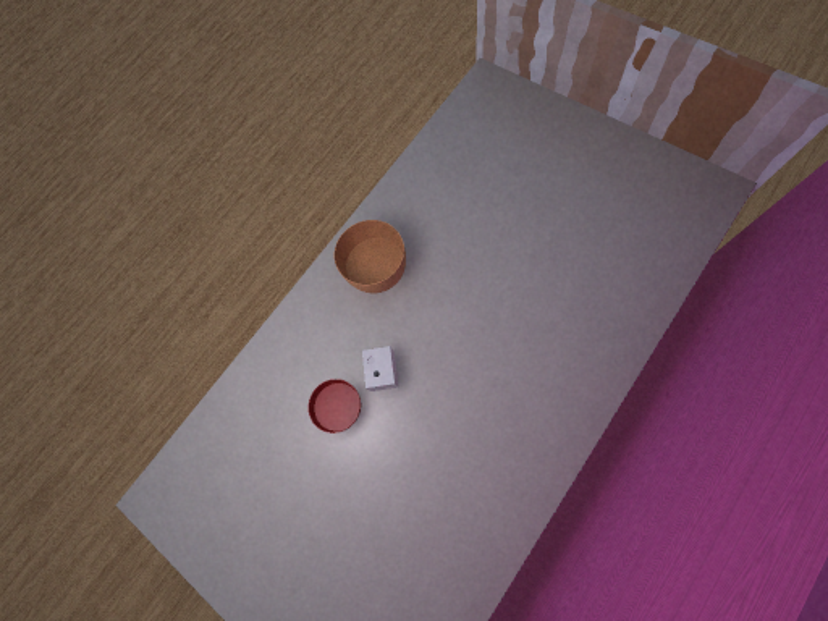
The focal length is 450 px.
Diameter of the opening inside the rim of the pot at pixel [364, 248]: 0.16 metres
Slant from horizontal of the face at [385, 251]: 0°
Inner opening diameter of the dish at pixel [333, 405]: 0.11 metres
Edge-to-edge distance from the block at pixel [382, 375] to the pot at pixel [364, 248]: 0.14 metres
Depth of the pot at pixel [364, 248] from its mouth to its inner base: 0.07 metres
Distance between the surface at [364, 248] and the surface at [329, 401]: 0.37 metres
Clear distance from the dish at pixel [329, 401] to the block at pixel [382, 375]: 0.02 metres
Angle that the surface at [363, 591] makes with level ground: 0°
